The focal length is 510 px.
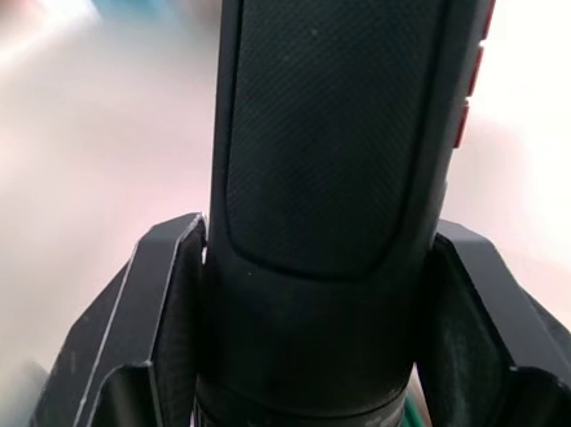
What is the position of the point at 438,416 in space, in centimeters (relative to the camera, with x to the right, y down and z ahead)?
(2.2, 3.0, 7.5)

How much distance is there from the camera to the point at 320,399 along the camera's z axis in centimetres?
7.6

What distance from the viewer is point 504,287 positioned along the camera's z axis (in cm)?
6.8

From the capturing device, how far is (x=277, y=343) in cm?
7.4

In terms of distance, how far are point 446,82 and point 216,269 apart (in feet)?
0.135

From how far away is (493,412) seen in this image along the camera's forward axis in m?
0.062

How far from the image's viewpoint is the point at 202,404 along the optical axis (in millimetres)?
86

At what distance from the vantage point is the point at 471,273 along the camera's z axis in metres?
0.070

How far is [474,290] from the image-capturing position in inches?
2.64

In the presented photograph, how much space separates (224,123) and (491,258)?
0.042 meters

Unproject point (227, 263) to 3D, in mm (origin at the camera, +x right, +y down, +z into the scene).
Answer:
(-9, 7, 74)

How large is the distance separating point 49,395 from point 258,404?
0.109 ft

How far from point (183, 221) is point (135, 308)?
0.024m

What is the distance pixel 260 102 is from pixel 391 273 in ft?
0.097

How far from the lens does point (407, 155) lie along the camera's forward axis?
0.065 meters

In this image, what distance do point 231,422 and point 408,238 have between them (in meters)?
0.041

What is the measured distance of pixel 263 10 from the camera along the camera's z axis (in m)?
0.062

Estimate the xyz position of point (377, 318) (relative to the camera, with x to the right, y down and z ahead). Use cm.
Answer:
(1.3, 1.5, 7.4)
